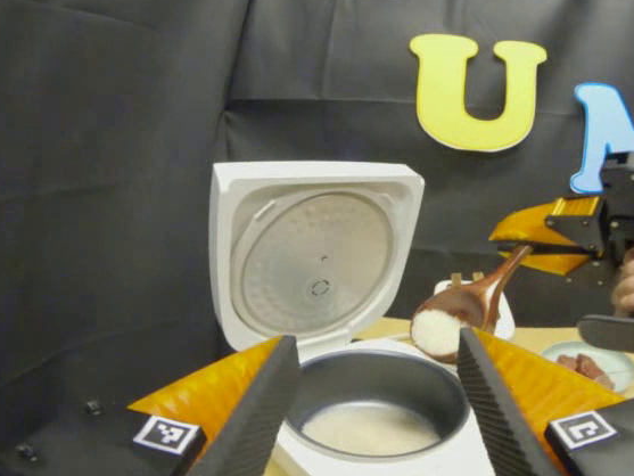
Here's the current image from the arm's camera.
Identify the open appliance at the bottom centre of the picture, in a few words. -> A white rice cooker
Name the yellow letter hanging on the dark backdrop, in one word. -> U
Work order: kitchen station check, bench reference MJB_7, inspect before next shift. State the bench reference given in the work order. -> Bench reference MJB_7
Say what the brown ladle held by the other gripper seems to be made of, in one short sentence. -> It seems to be made of wood.
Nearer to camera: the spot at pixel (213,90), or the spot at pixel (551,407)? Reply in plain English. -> Between the spot at pixel (213,90) and the spot at pixel (551,407), the lens is nearest to the spot at pixel (551,407).
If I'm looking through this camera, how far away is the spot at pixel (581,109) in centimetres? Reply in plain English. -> The distance from the camera to the spot at pixel (581,109) is 67.4 centimetres.
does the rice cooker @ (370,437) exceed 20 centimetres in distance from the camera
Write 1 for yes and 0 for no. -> 1
